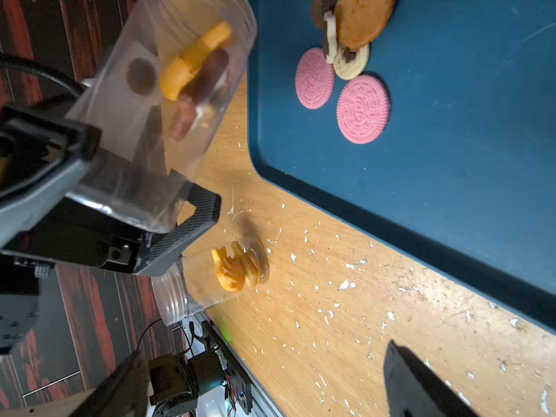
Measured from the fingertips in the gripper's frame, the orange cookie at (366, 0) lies 2.4 inches to the right, 4.3 inches up and 5.9 inches forward.
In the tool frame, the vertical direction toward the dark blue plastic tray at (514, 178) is up.
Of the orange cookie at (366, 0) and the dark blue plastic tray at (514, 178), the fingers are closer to the dark blue plastic tray.
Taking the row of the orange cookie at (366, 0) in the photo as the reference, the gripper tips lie below it.
